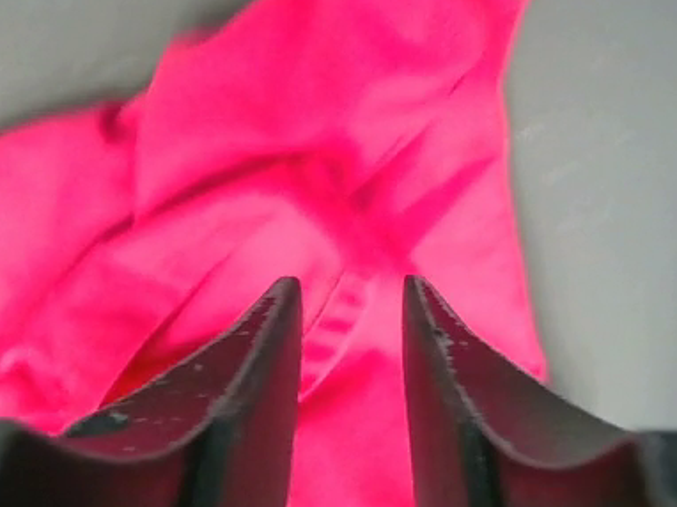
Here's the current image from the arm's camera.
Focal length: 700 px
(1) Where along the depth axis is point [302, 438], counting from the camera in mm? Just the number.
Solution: 264
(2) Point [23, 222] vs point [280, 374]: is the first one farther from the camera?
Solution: yes
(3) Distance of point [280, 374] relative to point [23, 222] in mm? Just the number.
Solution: 171
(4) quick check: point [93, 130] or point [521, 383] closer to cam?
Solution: point [521, 383]
